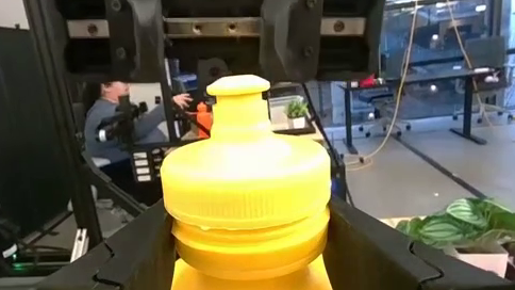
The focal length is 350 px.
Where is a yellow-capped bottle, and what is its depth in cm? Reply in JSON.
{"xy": [246, 179], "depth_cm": 7.4}
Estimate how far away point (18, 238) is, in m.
0.80
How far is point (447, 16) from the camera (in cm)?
392.5
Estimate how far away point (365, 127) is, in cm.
429.6
